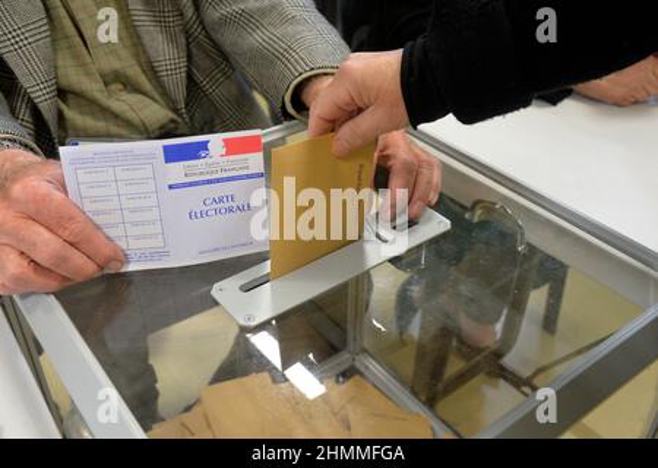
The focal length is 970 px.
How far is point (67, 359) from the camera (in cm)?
76.7
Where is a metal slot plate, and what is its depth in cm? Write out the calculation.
Pixel: (315, 274)
Edge pixels: (227, 309), (449, 224)
Apparent span = √((449 − 227)² + (309 − 224)²) = 238 px
Physical span ≈ 20.8 cm
Depth = focal length × physical span / apparent span = 970 × 20.8 / 238 = 84.8 cm
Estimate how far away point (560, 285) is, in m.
0.91
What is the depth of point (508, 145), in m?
1.11
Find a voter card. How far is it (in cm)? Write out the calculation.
Pixel: (171, 196)
Edge pixels: (67, 189), (261, 208)
Apparent span = √((261 − 67)² + (208 − 189)²) = 195 px
Physical span ≈ 16.5 cm
Depth = focal length × physical span / apparent span = 970 × 16.5 / 195 = 82.1 cm
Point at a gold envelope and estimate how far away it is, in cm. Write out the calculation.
Pixel: (322, 179)
Edge pixels: (275, 278), (332, 135)
Apparent span = √((332 − 275)² + (278 − 135)²) = 154 px
Physical span ≈ 12.9 cm
Depth = focal length × physical span / apparent span = 970 × 12.9 / 154 = 81.3 cm
